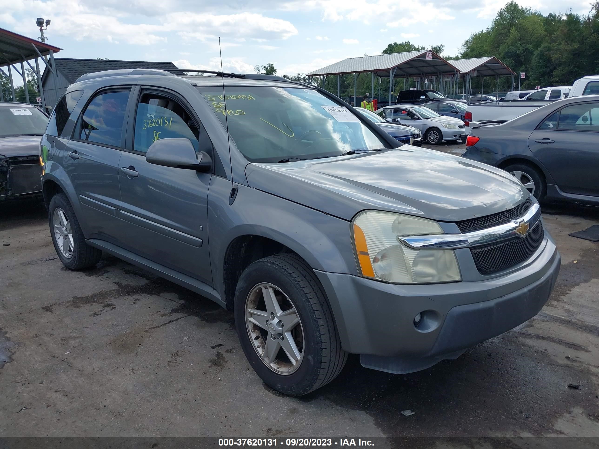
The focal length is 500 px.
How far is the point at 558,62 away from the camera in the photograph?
53719mm

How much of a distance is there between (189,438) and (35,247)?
436 cm

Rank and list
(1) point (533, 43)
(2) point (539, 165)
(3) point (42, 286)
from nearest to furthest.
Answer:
(3) point (42, 286) < (2) point (539, 165) < (1) point (533, 43)

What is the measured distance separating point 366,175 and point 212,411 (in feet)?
4.98

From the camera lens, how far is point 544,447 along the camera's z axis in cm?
230

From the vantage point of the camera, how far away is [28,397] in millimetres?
2787

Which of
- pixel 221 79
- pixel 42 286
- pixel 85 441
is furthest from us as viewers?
pixel 42 286

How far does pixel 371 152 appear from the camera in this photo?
3.51m

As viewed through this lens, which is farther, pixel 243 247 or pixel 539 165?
pixel 539 165

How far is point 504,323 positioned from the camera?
2408 millimetres

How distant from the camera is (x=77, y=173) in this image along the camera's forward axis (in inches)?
172

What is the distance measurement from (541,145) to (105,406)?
20.0 feet

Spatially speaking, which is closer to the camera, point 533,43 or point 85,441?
point 85,441

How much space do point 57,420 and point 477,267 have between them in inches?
88.9

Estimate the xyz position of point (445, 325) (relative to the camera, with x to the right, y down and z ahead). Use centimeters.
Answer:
(66, 46, 225)

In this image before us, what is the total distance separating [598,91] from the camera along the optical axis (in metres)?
10.3

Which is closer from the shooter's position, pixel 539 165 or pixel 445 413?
pixel 445 413

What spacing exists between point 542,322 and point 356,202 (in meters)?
2.09

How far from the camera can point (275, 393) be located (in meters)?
2.78

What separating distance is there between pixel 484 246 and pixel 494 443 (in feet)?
3.03

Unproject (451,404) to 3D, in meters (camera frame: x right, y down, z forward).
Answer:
(0.81, 0.96, 2.65)

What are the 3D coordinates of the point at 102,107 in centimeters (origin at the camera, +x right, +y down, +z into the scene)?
(-166, -99, 420)

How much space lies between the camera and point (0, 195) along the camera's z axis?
668cm
